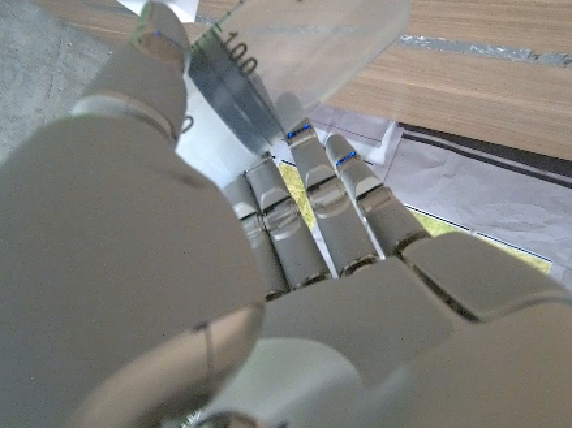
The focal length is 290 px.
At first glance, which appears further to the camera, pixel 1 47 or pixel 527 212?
pixel 1 47

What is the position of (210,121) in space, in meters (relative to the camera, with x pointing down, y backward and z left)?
(-0.033, -0.116, 0.029)

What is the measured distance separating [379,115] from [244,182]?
457mm

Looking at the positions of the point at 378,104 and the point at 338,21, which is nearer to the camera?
the point at 338,21

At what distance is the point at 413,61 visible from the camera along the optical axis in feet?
1.018

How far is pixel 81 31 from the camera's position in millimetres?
700

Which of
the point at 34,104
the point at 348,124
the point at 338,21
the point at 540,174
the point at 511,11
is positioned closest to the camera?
the point at 338,21

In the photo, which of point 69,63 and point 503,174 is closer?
point 503,174

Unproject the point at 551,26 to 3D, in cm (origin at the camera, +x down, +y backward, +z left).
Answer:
(-12.4, -19.6, -19.1)

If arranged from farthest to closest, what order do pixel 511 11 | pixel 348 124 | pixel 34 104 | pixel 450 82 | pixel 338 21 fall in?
pixel 34 104
pixel 348 124
pixel 450 82
pixel 511 11
pixel 338 21

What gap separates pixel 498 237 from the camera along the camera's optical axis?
0.444m

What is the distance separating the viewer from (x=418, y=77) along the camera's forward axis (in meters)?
0.337

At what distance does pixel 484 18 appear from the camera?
213 mm

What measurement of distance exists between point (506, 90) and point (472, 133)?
0.538 ft

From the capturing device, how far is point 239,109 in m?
0.115

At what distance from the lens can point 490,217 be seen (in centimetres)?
45.1

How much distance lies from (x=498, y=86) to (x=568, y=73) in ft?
0.205

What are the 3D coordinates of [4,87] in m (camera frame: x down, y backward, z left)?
(-0.233, -0.629, 0.560)

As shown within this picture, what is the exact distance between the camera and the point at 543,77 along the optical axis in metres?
0.251

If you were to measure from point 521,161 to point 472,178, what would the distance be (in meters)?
0.074

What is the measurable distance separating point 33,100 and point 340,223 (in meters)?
0.829

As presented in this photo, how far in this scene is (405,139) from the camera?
1.711 feet

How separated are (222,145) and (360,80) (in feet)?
1.147
